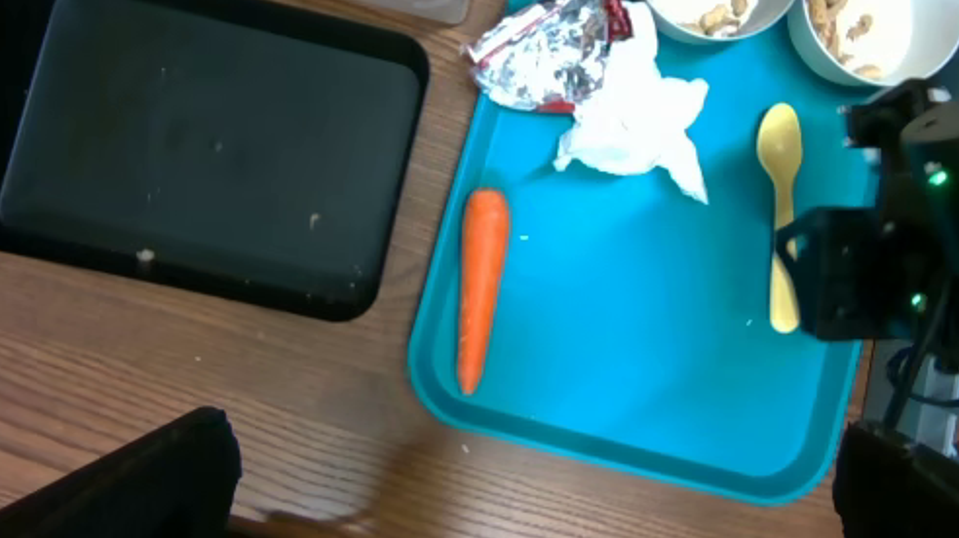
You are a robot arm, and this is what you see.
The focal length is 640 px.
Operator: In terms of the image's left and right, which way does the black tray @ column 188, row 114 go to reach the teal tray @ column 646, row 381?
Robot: right
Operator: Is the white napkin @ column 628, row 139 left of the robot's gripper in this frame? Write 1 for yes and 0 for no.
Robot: 0
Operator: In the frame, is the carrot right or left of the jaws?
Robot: left
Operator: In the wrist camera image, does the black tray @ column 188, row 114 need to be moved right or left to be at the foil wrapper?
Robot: right
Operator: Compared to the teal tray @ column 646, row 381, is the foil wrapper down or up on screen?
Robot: up
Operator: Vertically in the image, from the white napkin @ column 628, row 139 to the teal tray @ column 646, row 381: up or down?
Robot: down
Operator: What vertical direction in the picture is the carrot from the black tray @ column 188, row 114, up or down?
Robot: down
